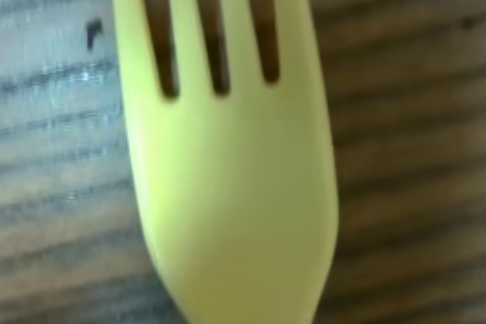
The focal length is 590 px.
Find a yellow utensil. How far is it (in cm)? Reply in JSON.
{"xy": [230, 150], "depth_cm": 7.3}
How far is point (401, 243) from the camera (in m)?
0.083
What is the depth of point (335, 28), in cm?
7.2
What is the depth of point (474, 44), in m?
0.073
